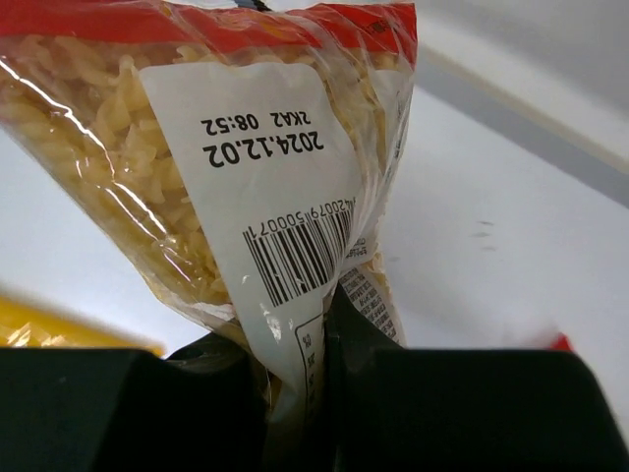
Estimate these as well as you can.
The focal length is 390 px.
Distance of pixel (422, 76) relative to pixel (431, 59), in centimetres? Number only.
5.7
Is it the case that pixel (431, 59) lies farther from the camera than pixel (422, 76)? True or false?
False
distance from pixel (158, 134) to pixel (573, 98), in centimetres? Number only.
31.0
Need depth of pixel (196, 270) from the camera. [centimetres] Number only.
8.0
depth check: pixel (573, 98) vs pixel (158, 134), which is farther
pixel (573, 98)
